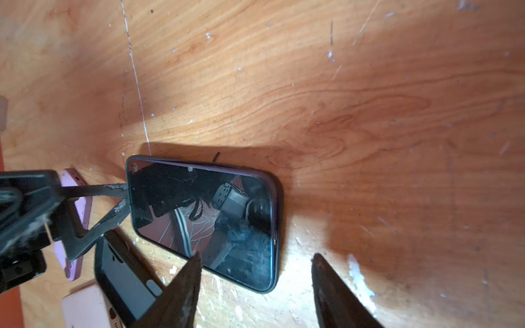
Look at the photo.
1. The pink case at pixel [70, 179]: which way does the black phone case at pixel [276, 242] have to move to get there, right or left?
left
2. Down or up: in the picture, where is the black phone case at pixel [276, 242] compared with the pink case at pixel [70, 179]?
down
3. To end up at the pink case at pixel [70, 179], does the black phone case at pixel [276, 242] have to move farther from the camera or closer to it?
farther
